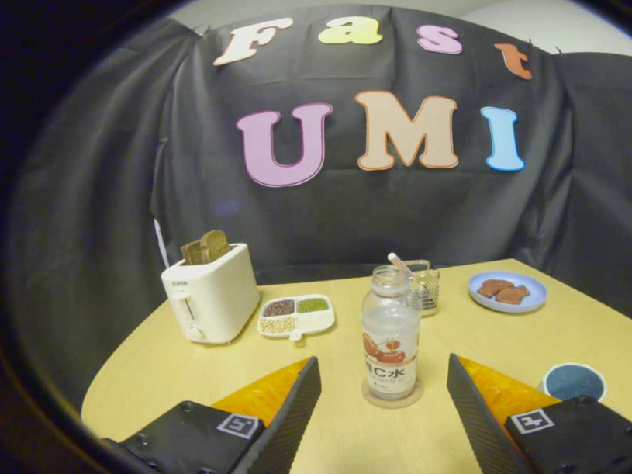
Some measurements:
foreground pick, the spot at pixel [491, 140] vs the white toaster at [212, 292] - the white toaster at [212, 292]
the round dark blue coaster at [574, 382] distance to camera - 113 millimeters
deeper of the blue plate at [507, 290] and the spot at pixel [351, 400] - the blue plate at [507, 290]
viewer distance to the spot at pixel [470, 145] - 696 millimeters
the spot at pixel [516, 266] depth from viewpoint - 610 millimeters
